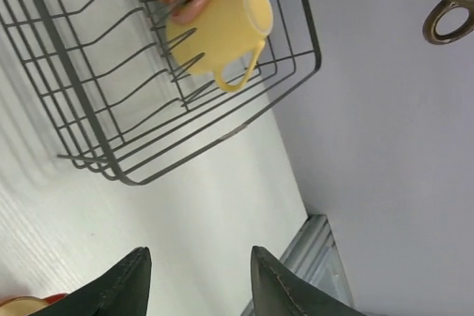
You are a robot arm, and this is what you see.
<question>How much approach distance remains between the fingertips and the yellow cup? No need to be exact.</question>
<answer>31cm.</answer>
<question>In order to align with the yellow cup, should the arm translate left or right?</question>
<answer>Right.</answer>
